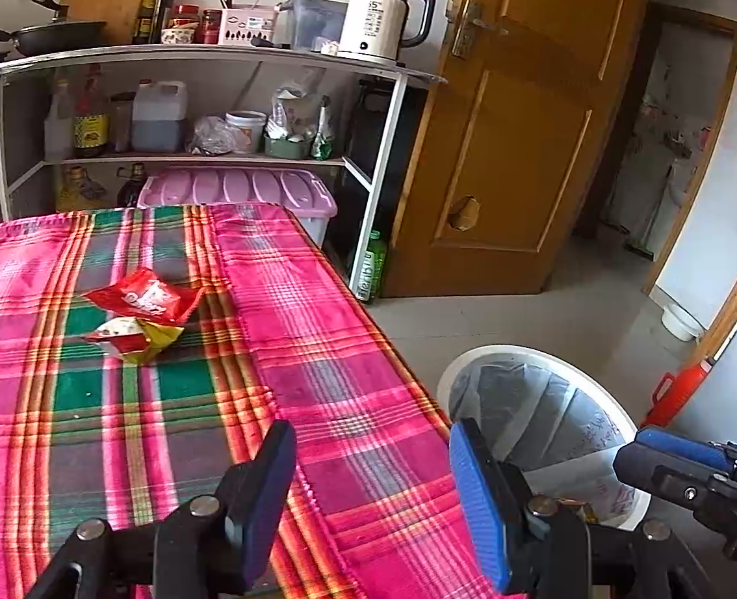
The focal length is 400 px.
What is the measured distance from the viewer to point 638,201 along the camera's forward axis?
2790 mm

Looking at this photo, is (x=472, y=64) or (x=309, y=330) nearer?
(x=309, y=330)

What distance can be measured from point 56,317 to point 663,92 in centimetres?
374.1

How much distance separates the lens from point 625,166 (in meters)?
2.52

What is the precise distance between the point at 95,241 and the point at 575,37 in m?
1.40

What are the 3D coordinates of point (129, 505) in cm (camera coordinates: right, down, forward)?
(-12.2, 10.1, 15.6)

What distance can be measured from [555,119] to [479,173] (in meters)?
0.36

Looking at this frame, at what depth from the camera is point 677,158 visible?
263.5 cm

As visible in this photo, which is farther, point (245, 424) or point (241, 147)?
point (241, 147)

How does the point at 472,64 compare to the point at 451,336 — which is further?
the point at 451,336

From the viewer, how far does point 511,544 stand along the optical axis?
65 millimetres

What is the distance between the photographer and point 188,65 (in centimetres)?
100.5

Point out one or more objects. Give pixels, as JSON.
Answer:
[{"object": "plaid-covered bench", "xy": [20, 431]}]

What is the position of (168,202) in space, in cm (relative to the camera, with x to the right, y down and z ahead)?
(-50.3, -25.1, 90.3)

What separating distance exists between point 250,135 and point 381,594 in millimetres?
1196

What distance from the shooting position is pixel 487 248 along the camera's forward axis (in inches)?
54.13

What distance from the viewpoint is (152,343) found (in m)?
0.23

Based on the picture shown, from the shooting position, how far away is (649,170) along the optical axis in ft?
8.72
